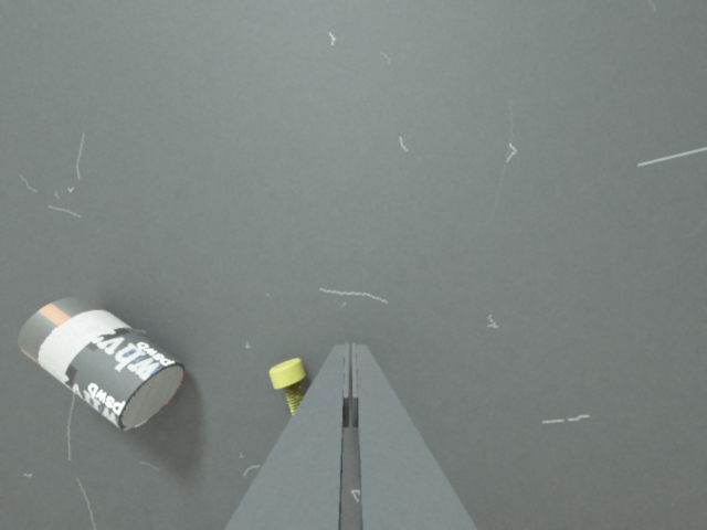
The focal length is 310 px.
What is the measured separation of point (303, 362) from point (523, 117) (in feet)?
0.359

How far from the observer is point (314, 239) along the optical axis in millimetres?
112

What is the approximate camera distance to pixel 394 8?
0.106 meters

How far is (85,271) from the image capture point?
0.445 ft

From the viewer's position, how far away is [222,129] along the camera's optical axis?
120 millimetres

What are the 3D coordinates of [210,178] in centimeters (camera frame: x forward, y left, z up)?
(12.2, 5.6, 3.4)

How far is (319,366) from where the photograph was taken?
112 mm

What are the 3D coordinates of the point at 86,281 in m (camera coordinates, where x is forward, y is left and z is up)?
(0.136, 0.116, -0.007)

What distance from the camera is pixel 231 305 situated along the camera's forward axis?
0.394 feet

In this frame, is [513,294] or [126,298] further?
[126,298]

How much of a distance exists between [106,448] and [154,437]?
2.6cm

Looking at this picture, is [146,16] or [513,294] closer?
[513,294]

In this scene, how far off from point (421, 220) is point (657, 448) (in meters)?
0.095

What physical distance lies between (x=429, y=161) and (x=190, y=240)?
0.312 ft

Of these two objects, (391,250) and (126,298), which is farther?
(126,298)

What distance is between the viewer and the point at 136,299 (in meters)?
0.130

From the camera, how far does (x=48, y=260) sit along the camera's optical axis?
0.140 meters
